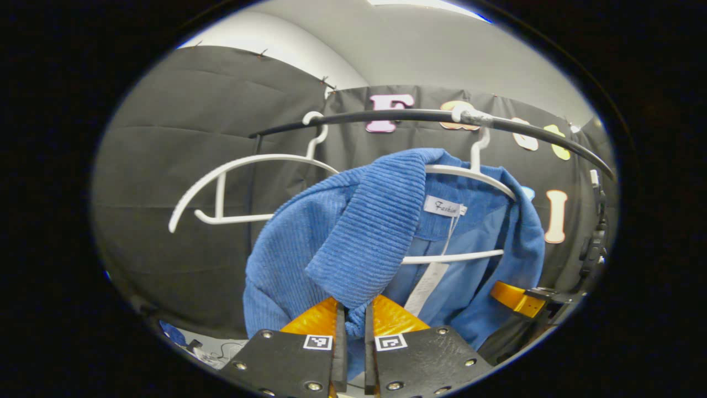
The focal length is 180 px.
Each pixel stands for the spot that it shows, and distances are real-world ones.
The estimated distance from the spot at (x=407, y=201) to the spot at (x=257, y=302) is 145 mm.
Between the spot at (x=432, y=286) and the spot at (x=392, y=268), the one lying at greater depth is the spot at (x=432, y=286).
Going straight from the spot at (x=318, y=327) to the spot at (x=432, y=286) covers 143 mm.
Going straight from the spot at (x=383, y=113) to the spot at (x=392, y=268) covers 217 mm.
